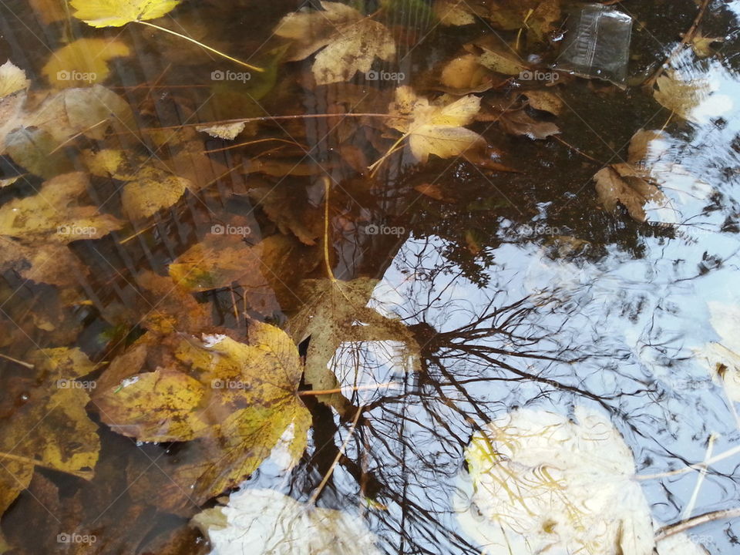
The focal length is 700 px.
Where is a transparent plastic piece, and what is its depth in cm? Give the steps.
Location: (597, 43)
Edge pixels: (596, 78), (598, 4)
Apparent size = √((598 - 596)² + (78 - 4)²) = 74 px
Physical size ≈ 5.9 cm
Depth = focal length × physical size / apparent size = 700 × 5.9 / 74 = 55.8 cm
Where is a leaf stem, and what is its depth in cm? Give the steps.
Location: (203, 45)
Edge pixels: (138, 21), (263, 70)
Apparent size = √((263 - 138)² + (70 - 21)²) = 134 px
Physical size ≈ 10.9 cm
Depth = focal length × physical size / apparent size = 700 × 10.9 / 134 = 56.9 cm
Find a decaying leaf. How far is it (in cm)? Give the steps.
Location: (215, 404)
Edge pixels: (101, 415), (298, 398)
Apparent size = √((298 - 101)² + (415 - 398)²) = 198 px
Physical size ≈ 11.5 cm
Depth = focal length × physical size / apparent size = 700 × 11.5 / 198 = 40.7 cm
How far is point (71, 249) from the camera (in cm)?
46.6
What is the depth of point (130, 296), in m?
0.450
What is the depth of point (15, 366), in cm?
42.7
